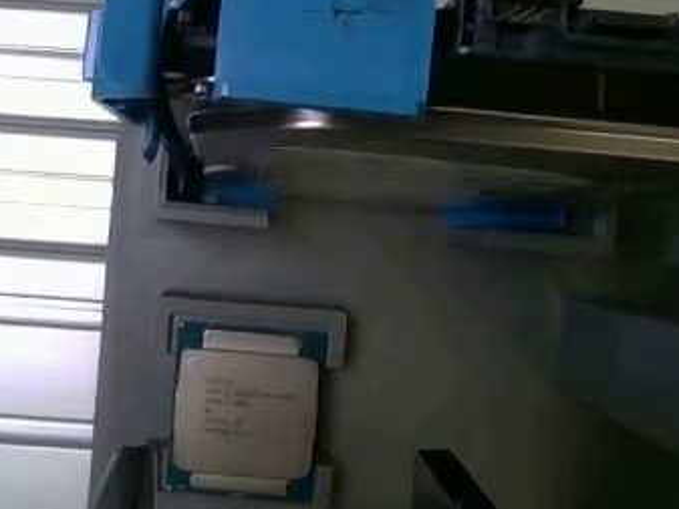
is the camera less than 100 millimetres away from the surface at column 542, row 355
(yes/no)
no
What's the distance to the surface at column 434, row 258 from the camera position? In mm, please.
258 millimetres
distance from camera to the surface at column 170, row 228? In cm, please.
24.5 centimetres
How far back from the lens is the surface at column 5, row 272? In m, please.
0.245 metres
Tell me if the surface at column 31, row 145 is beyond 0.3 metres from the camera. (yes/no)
no
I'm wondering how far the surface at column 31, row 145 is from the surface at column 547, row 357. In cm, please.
17.8 centimetres
